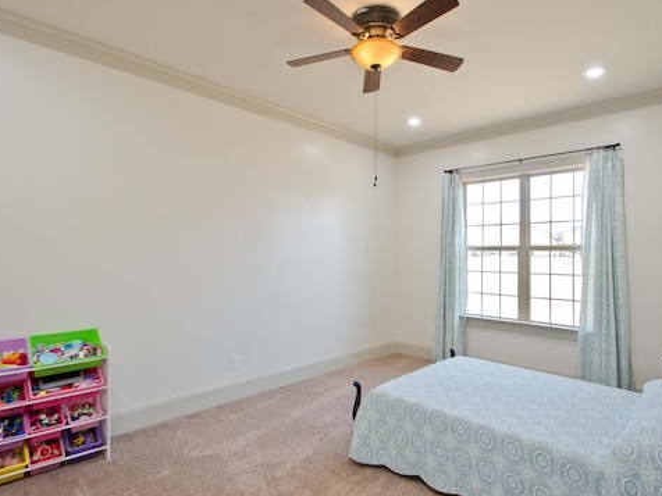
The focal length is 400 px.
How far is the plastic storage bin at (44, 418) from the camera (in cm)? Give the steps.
Endpoints: (28, 421), (63, 412)
Physical size ≈ 22.9 cm
Size in pixels = sqrt((63 - 28)^2 + (421 - 412)^2) = 36 px
Depth = focal length * physical size / size in pixels = 400 * 22.9 / 36 = 254.4 cm
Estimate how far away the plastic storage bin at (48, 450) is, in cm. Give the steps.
Endpoints: (49, 433), (49, 470)
Physical size ≈ 23.1 cm
Size in pixels = 470 - 433 = 37 px
Depth = focal length * physical size / size in pixels = 400 * 23.1 / 37 = 249.7 cm
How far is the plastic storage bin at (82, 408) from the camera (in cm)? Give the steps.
Endpoints: (64, 412), (101, 403)
Physical size ≈ 25.4 cm
Size in pixels = sqrt((101 - 64)^2 + (412 - 403)^2) = 38 px
Depth = focal length * physical size / size in pixels = 400 * 25.4 / 38 = 267.4 cm
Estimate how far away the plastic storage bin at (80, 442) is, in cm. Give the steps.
Endpoints: (63, 444), (102, 437)
Physical size ≈ 26.0 cm
Size in pixels = sqrt((102 - 63)^2 + (444 - 437)^2) = 40 px
Depth = focal length * physical size / size in pixels = 400 * 26.0 / 40 = 260.0 cm
